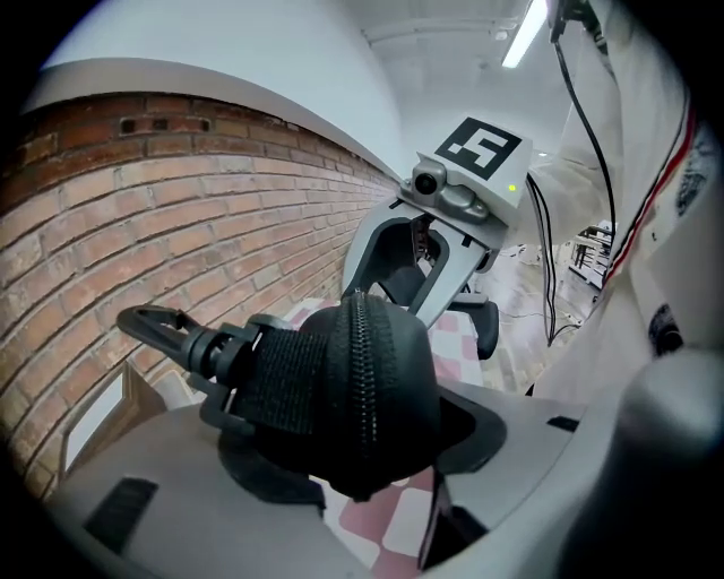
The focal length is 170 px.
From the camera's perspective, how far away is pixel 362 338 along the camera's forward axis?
7.4 cm

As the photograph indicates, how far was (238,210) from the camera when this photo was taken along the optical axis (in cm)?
38.4

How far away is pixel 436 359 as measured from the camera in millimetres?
360

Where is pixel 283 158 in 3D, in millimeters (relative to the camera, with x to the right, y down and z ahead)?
(-275, -484, 490)

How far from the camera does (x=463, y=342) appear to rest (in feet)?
1.278

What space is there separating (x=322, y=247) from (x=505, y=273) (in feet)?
9.038

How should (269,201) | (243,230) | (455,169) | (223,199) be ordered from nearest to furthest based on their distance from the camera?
(455,169) → (223,199) → (243,230) → (269,201)

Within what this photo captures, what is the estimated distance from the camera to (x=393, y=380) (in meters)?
0.066

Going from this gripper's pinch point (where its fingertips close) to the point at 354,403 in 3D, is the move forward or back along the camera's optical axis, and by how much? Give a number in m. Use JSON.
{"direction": "back", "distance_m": 0.049}

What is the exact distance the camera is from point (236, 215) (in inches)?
15.09

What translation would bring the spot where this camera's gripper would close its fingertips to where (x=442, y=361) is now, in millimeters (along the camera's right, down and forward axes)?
(180, 101, 243)

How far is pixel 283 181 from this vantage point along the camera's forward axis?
512 mm

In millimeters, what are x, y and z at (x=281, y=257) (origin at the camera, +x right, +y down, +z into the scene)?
(-272, -125, 553)

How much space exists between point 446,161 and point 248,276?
51.6 centimetres

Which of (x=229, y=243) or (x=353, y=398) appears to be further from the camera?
(x=229, y=243)

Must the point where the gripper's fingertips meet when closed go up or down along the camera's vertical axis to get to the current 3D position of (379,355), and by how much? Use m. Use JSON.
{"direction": "up", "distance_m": 0.027}

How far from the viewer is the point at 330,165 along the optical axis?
763mm

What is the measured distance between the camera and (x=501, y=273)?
2.164 m

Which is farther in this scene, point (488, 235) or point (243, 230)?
point (243, 230)

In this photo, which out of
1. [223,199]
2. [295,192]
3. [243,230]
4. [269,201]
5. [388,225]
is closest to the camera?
[388,225]

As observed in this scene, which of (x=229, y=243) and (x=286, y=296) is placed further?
(x=286, y=296)

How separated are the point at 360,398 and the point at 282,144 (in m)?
0.760

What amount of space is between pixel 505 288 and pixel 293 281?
2597 mm

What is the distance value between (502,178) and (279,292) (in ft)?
1.999

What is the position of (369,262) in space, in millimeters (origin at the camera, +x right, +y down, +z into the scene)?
(8, -26, 146)

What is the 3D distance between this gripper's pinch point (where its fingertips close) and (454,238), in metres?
0.117
